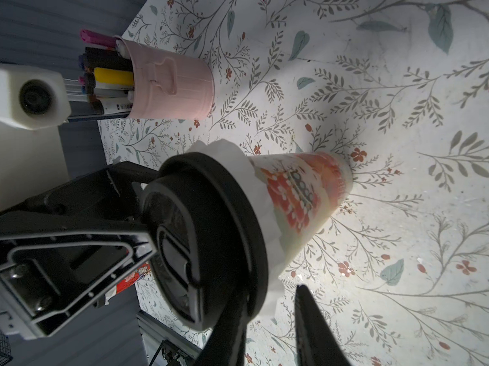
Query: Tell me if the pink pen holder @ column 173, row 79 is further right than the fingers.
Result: No
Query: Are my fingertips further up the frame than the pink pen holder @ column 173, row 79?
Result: No
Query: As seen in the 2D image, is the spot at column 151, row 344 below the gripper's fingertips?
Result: Yes
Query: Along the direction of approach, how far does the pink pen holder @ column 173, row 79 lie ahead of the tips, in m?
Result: ~0.247 meters
